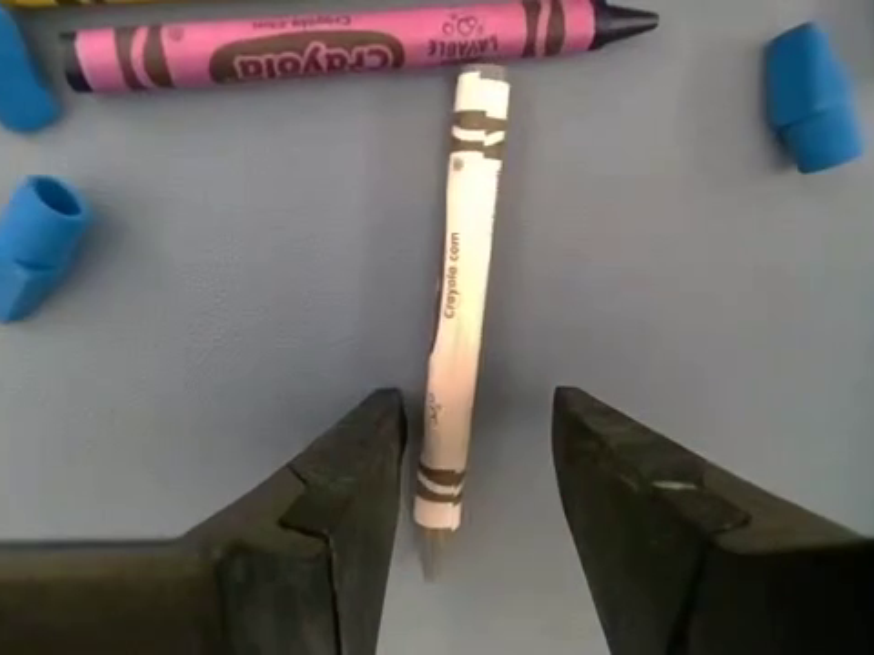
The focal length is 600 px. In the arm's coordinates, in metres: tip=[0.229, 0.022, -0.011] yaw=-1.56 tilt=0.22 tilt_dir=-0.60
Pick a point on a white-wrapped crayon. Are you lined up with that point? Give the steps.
White-wrapped crayon: at (454, 290)
Spot straight below the gripper: (473, 426)
Error right in the image ≈ -0.005 m
Error up in the image ≈ 0.026 m
Image right, in the arm's axes = (cos(yaw), sin(yaw)) = (cos(-1.56), sin(-1.56)) = (0.011, -1.000)
Image up, in the arm's axes = (-sin(yaw), cos(yaw)) = (1.000, 0.011)
Move = error right × image right + error up × image up = -0.005 × (0.011, -1.000) + 0.026 × (1.000, 0.011) = (0.026, 0.005) m
Goal = tip + move = (0.229, 0.022) + (0.026, 0.005) = (0.255, 0.027) m
Distance to move = √(0.026² + 0.005²) = 0.026 m
Lined up (within 0.02 m)? 0.026 ≥ 0.02, so no
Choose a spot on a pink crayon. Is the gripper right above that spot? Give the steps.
Pink crayon: at (345, 44)
Spot straight below the gripper: (473, 426)
Error right in the image ≈ -0.022 m
Error up in the image ≈ 0.063 m
Image right, in the arm's axes = (cos(yaw), sin(yaw)) = (cos(-1.56), sin(-1.56)) = (0.011, -1.000)
Image up, in the arm's axes = (-sin(yaw), cos(yaw)) = (1.000, 0.011)
Move = error right × image right + error up × image up = -0.022 × (0.011, -1.000) + 0.063 × (1.000, 0.011) = (0.063, 0.023) m
Goal = tip + move = (0.229, 0.022) + (0.063, 0.023) = (0.292, 0.045) m
Distance to move = √(0.063² + 0.023²) = 0.067 m
Lined up (within 0.02 m)? 0.067 ≥ 0.02, so no
